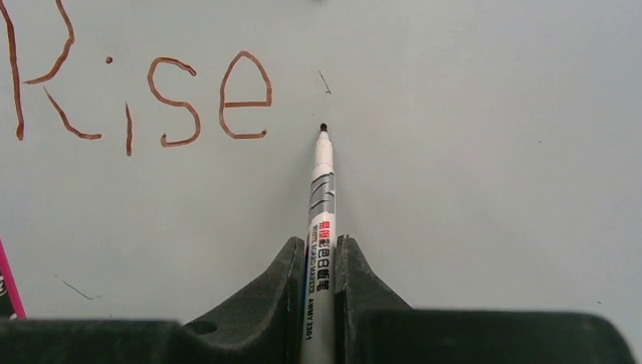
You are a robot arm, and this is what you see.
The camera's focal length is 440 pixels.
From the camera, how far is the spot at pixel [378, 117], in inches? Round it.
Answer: It's about 8 in away.
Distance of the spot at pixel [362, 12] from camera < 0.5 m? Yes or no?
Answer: Yes.
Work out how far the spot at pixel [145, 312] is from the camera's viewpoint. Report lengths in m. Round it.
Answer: Roughly 0.27 m from the viewpoint.
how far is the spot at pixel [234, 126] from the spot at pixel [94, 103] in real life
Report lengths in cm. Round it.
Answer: Close to 7 cm.
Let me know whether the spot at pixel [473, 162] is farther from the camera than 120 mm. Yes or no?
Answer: Yes.
